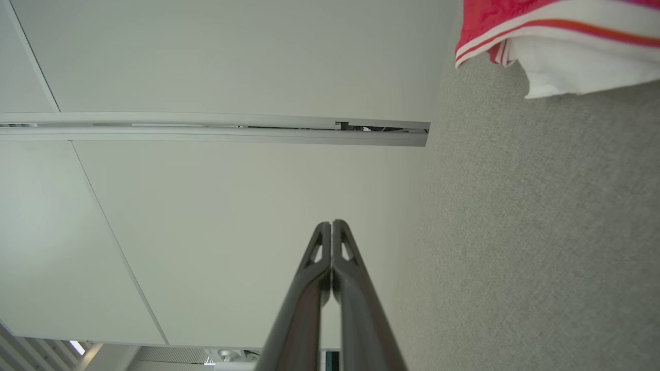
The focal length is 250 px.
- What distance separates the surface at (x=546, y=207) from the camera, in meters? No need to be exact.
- The surface at (x=546, y=207) is at a depth of 0.16 meters.
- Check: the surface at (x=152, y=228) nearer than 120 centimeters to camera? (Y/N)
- Y.
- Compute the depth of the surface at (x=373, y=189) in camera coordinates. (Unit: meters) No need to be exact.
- In camera coordinates, the surface at (x=373, y=189) has a depth of 0.63 meters.
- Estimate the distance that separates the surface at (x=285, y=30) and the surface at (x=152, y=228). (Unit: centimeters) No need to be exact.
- The real-world distance between the surface at (x=285, y=30) and the surface at (x=152, y=228) is approximately 60 centimeters.
